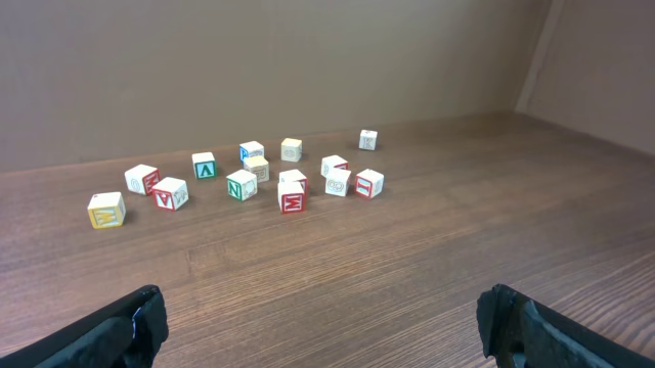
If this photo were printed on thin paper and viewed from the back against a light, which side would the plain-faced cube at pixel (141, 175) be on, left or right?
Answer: Right.
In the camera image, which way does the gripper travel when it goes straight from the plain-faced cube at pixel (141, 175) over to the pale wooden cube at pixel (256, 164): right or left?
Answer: Right.
